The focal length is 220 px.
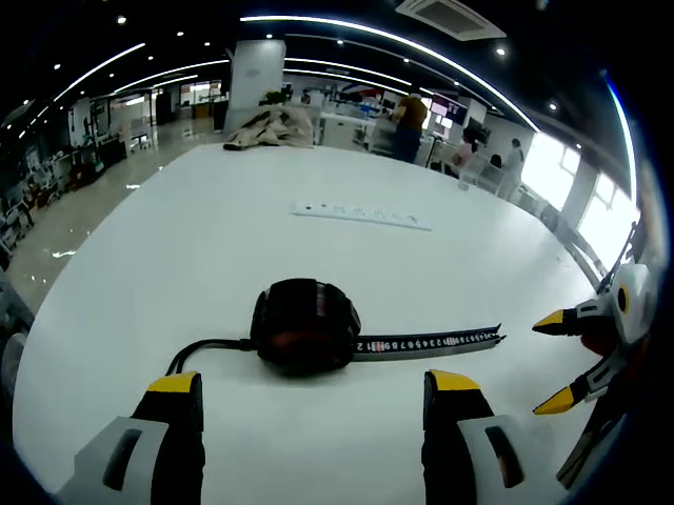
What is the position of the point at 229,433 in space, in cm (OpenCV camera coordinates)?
(-8.0, 14.2, 13.7)

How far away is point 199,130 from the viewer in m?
3.903

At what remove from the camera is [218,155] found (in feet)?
2.101

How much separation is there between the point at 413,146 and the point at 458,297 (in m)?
2.864

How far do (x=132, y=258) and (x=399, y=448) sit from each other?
1.398 ft

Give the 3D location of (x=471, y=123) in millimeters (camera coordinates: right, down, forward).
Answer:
(2521, -2443, 2576)

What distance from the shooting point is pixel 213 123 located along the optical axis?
4.180 metres

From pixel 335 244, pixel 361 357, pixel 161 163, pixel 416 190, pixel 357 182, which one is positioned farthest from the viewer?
pixel 161 163

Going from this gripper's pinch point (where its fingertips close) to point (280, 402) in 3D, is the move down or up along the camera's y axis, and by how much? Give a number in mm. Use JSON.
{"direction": "down", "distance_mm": 61}

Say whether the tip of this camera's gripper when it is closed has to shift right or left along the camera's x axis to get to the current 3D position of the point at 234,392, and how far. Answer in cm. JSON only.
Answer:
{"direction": "left", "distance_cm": 8.4}

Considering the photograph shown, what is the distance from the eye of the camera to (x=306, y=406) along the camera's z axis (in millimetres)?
170

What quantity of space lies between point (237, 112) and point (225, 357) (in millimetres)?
1164

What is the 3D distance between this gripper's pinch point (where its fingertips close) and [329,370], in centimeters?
9.3

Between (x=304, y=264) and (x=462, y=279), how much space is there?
0.273 m

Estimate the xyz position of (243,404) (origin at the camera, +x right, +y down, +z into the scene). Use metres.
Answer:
(-0.070, 0.122, 0.161)

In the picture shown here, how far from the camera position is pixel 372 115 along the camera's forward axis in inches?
169.42

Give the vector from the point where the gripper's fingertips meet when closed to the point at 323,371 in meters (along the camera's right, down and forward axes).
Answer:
(-0.003, 0.042, 0.082)

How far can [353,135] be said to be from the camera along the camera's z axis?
272.6cm

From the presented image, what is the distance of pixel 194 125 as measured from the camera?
13.201 feet

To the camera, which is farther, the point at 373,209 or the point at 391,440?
the point at 373,209

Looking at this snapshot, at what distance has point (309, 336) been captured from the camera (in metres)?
0.155

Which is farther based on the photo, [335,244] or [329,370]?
[335,244]

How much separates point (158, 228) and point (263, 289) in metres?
0.248

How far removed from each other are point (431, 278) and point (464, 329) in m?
0.100

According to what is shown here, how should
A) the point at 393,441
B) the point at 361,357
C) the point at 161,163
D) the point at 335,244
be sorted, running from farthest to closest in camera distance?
the point at 161,163 → the point at 335,244 → the point at 361,357 → the point at 393,441

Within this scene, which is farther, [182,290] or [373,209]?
[373,209]

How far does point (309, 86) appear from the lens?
4.376m
